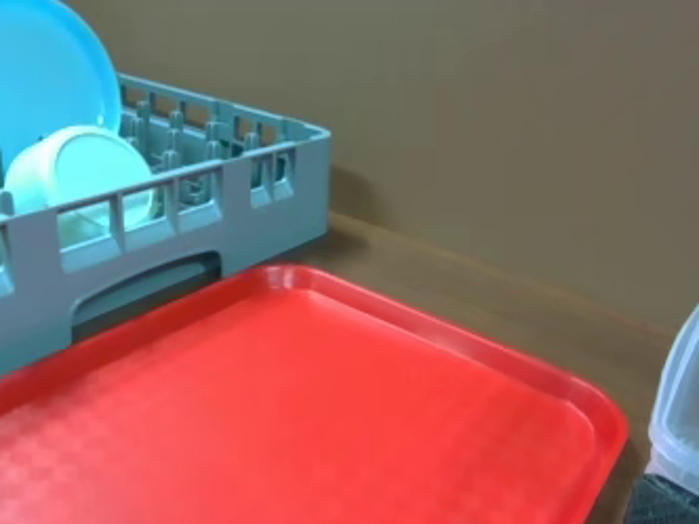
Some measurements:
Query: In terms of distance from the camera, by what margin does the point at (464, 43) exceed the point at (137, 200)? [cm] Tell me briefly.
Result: Estimated 13.3 cm.
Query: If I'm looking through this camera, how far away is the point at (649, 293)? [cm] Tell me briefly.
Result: About 60.2 cm from the camera.
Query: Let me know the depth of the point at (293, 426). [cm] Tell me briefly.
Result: Estimated at 40.3 cm.
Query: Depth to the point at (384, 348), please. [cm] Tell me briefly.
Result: Roughly 49.5 cm.
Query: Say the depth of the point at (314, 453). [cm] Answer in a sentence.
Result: That's 38.4 cm.
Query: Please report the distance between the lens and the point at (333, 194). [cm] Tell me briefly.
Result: Around 74.7 cm.
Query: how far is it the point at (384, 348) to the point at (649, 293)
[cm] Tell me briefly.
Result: Best guess: 25.6 cm.
